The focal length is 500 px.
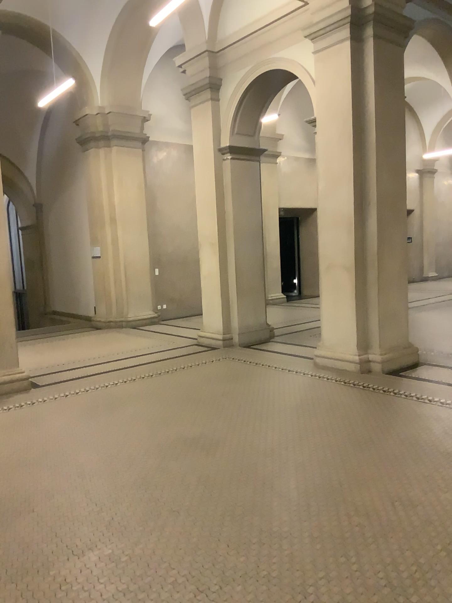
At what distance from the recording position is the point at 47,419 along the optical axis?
4.79 metres

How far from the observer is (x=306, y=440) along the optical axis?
3.99 metres

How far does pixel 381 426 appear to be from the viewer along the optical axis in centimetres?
420

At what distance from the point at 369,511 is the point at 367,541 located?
11.9 inches

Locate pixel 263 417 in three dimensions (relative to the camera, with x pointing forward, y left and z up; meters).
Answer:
(4.57, -0.35, -1.12)

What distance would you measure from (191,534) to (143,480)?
2.54 ft

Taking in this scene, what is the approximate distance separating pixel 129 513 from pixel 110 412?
195 cm

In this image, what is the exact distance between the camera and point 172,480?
3428mm

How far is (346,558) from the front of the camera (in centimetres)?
249

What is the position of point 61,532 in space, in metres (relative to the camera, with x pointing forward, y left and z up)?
(2.87, 0.94, -1.36)

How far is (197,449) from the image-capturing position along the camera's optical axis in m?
3.92

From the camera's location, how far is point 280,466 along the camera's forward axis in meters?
3.55

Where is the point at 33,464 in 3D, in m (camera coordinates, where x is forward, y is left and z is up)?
(3.82, 1.47, -1.29)

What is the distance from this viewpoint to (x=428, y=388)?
197 inches

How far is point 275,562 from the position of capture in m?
2.49
